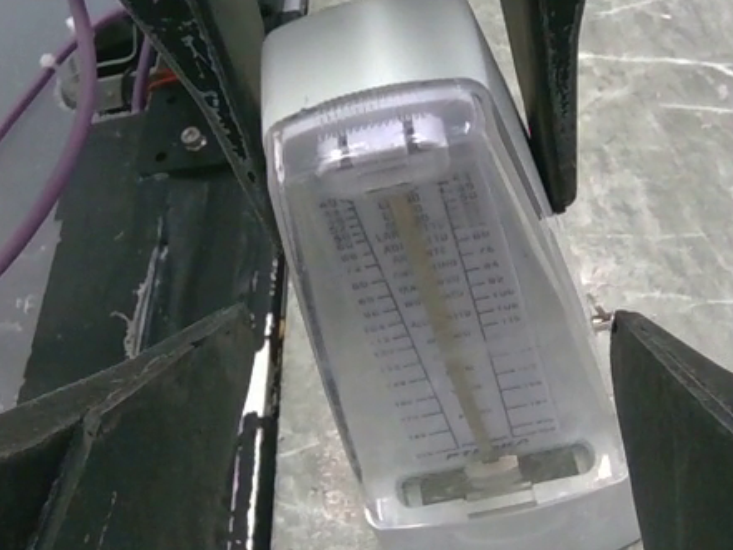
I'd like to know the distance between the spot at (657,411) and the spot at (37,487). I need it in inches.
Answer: Somewhere around 3.4 inches.
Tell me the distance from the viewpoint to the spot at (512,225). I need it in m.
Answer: It's roughly 0.119 metres from the lens.
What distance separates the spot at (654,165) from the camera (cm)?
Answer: It's about 32.0 centimetres away.
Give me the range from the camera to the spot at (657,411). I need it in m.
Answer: The spot at (657,411) sits about 0.112 metres away.
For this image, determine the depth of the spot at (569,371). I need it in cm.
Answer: Somewhere near 14.6 centimetres.
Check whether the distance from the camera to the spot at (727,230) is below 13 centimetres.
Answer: No
